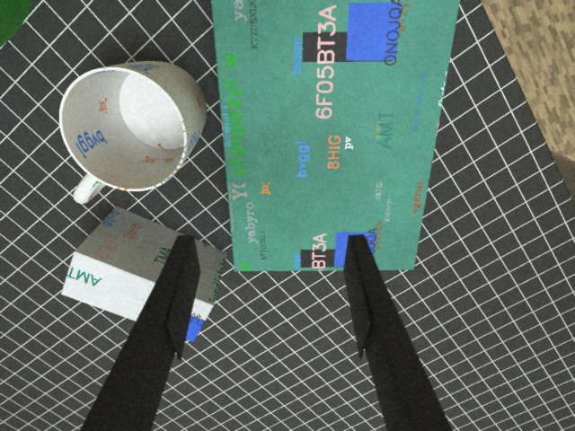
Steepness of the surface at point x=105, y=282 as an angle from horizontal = 0 degrees
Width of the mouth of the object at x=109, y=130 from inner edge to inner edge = 6.9 cm
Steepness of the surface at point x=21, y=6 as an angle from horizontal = 82 degrees
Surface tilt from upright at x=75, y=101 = 0 degrees
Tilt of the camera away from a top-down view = 27 degrees
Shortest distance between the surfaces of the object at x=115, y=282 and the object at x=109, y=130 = 2.6 cm
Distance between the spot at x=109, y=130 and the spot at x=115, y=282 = 10.8 cm
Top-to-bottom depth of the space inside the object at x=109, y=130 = 7.5 cm
